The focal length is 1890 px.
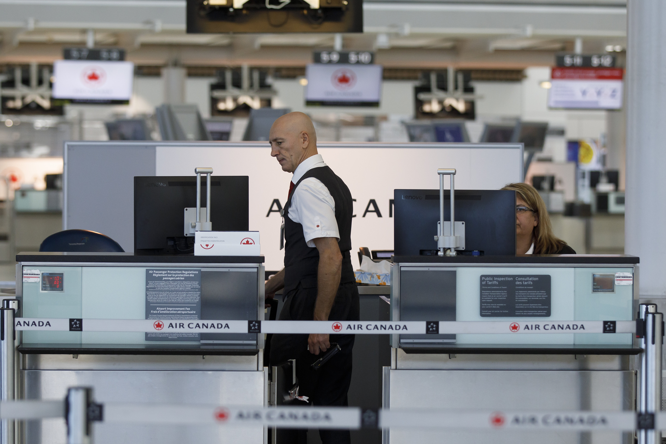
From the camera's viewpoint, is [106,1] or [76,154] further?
[106,1]

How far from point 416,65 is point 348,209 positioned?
87.3ft

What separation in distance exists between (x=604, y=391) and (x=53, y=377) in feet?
6.38

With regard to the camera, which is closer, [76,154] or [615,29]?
[76,154]

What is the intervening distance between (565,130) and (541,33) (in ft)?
73.1

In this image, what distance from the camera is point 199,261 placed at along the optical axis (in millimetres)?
6538

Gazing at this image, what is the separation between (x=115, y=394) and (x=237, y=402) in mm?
428

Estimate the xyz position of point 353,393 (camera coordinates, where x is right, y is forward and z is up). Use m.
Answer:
(0.09, 8.54, -0.77)

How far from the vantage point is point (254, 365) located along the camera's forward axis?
6670 mm

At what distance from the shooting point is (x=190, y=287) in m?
6.60

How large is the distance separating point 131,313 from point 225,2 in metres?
7.47

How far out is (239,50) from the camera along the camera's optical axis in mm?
32537

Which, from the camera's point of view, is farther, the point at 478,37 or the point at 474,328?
the point at 478,37

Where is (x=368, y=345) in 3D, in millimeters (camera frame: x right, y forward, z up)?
(162, 8525, -555)

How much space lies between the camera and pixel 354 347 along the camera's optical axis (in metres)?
8.50

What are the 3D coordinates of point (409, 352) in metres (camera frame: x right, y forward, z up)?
(0.27, 6.61, -0.45)

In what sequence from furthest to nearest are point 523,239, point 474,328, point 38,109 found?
point 38,109 → point 523,239 → point 474,328

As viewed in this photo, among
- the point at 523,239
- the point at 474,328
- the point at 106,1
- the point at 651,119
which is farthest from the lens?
the point at 106,1

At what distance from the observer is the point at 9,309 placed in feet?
20.5

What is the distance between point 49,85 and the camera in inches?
1128

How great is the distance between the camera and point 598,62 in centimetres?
2462

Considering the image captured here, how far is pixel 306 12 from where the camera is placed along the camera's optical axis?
45.9 ft

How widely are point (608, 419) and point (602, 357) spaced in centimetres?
231
